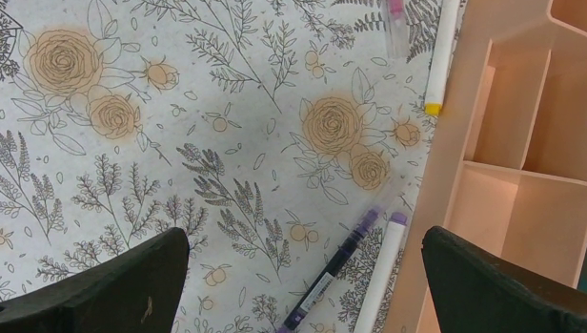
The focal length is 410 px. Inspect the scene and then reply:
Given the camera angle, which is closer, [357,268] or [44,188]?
[44,188]

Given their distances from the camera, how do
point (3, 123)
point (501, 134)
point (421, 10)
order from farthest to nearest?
point (421, 10)
point (501, 134)
point (3, 123)

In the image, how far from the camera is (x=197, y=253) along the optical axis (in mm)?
269

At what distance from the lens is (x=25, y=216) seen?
0.815 feet

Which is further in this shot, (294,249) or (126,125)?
(294,249)

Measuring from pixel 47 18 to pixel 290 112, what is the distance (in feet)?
0.511

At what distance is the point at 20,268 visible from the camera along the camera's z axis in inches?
9.75

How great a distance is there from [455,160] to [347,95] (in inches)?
3.37

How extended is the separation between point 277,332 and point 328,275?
52mm

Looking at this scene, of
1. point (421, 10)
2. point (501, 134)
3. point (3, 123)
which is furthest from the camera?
point (421, 10)

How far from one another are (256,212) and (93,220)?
0.331 feet

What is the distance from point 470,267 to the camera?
10.4 cm

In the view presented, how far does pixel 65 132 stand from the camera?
253mm

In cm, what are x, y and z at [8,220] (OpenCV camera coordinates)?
(-16.9, 3.2, 24.6)

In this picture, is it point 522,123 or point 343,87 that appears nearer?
point 522,123

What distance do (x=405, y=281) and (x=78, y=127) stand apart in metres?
0.235

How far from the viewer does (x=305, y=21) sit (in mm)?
284

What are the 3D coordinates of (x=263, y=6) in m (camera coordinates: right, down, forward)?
(-0.020, -0.106, 0.278)

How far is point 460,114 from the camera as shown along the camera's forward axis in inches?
10.85

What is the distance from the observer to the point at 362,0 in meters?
0.292

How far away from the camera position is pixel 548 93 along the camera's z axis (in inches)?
10.95

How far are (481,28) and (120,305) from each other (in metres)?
0.280

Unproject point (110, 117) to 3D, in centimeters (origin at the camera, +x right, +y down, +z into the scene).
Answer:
(-11.3, -3.0, 25.8)
